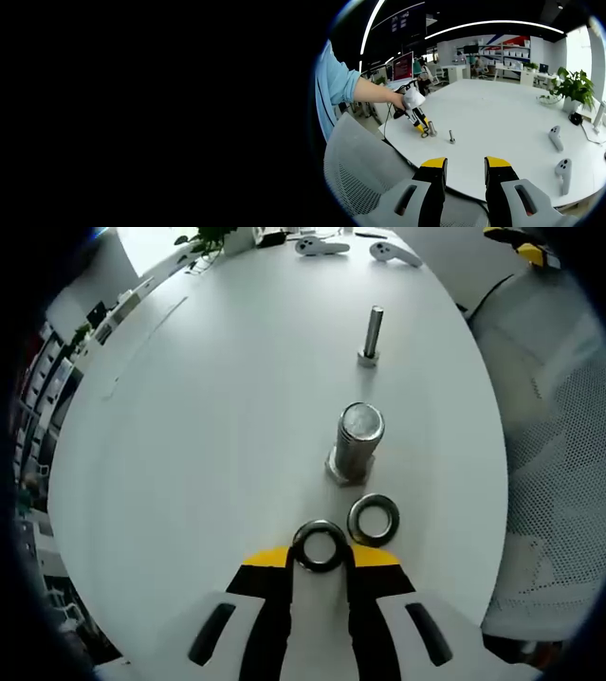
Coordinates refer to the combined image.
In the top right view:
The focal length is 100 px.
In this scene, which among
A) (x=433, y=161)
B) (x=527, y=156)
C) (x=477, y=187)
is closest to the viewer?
(x=433, y=161)

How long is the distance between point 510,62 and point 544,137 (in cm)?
528.9

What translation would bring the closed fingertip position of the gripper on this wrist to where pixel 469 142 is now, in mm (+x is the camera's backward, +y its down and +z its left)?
(-230, 52, -18)

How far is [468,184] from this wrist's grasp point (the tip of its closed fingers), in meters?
0.164

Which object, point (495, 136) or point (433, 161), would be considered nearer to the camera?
point (433, 161)

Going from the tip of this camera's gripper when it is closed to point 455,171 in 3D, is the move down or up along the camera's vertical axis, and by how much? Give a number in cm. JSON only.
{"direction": "down", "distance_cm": 11.5}

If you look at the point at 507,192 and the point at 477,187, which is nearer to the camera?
the point at 507,192

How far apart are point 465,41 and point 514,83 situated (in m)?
5.731

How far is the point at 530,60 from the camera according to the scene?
362.7 centimetres

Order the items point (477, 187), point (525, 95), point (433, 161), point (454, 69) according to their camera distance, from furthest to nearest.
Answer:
point (454, 69) → point (525, 95) → point (477, 187) → point (433, 161)

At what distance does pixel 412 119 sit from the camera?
0.373 metres

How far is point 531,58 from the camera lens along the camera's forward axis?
139.01 inches

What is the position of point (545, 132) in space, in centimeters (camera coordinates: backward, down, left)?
(-33.2, 8.9, -39.0)

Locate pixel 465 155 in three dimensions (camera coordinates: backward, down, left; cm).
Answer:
(-30.7, 13.9, -1.3)

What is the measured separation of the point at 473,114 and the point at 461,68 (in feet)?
11.757

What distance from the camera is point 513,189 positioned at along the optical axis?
0.046 meters

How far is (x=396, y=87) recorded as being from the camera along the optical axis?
61.7cm

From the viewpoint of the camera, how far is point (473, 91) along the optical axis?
0.834m

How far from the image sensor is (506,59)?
4296 mm

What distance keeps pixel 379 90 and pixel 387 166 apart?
0.914 ft

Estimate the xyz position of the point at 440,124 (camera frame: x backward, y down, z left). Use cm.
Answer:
(-47.0, 5.3, 10.0)

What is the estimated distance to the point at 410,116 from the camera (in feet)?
1.196

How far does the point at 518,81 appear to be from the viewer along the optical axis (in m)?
3.970

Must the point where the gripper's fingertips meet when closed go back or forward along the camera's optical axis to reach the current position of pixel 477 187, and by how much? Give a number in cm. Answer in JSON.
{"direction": "forward", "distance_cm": 8.1}

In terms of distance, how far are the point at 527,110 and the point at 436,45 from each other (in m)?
7.021

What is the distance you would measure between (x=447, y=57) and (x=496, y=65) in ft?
14.087

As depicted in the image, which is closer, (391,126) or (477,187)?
(477,187)
